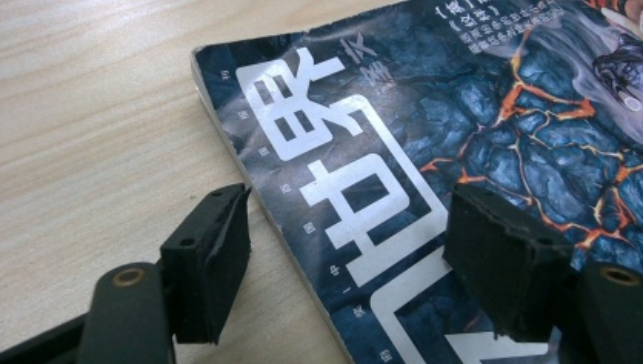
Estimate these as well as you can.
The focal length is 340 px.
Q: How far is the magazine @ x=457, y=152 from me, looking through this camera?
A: Close to 10.8 centimeters.
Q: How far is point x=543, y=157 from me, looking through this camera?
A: Close to 11.4 centimeters.
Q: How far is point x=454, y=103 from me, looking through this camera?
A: Close to 11.9 centimeters.
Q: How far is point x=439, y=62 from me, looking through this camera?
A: Close to 12.8 centimeters.
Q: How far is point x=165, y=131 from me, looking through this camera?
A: Close to 12.0 centimeters.
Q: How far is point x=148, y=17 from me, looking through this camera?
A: Close to 14.0 centimeters.
